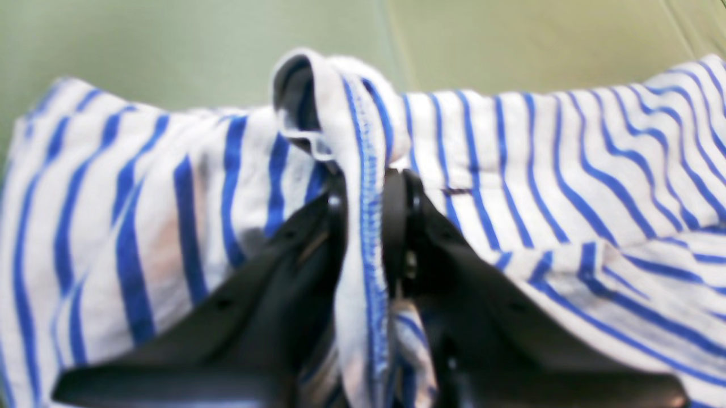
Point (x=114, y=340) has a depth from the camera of 11.5 cm.
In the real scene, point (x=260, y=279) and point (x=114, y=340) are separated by 9.2 cm, point to point.
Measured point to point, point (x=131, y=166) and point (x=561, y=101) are 21.2 cm apart.
